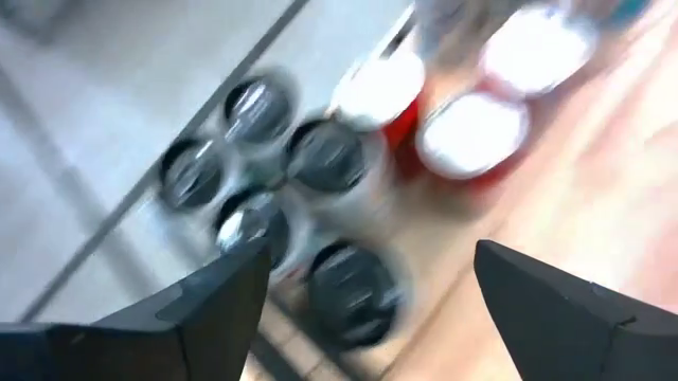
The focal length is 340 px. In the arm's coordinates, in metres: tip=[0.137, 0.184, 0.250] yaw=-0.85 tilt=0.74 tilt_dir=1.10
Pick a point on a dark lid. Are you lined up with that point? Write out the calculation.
Dark lid: at (192, 165)
Spot straight below the gripper: (433, 288)
Offset right in the image ~ -0.129 m
Offset up in the image ~ 0.070 m
Image right, in the arm's axes = (cos(yaw), sin(yaw)) = (cos(-0.85), sin(-0.85)) = (0.660, -0.751)
Image up, in the arm's axes = (-sin(yaw), cos(yaw)) = (0.751, 0.660)
Move = offset right * image right + offset up * image up = -0.129 * (0.660, -0.751) + 0.070 * (0.751, 0.660) = (-0.033, 0.143) m
Goal = tip + move = (0.137, 0.184) + (-0.033, 0.143) = (0.104, 0.327) m
Length of the move = sqrt((-0.033)**2 + 0.143**2) = 0.147 m
Lined up (within 0.02 m)? 0.147 >= 0.02, so no
